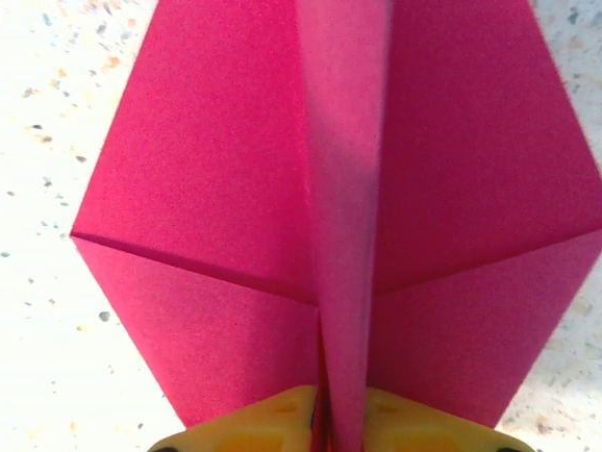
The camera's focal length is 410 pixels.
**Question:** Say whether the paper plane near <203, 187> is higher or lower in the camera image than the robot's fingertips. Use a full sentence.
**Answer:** The paper plane near <203, 187> is higher in the camera image.

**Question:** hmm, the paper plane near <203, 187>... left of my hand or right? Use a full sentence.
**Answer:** The side of the gripper that the paper plane near <203, 187> is on is the left.

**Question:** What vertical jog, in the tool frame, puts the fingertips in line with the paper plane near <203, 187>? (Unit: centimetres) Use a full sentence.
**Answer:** The up/down offset of the paper plane near <203, 187> from the tool axis, in the gripper frame, is 4.8 centimetres up.

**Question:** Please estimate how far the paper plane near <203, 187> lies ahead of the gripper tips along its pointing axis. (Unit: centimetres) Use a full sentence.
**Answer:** The fingertips would draw even with the paper plane near <203, 187> after a forward move of 0.9 centimetres.

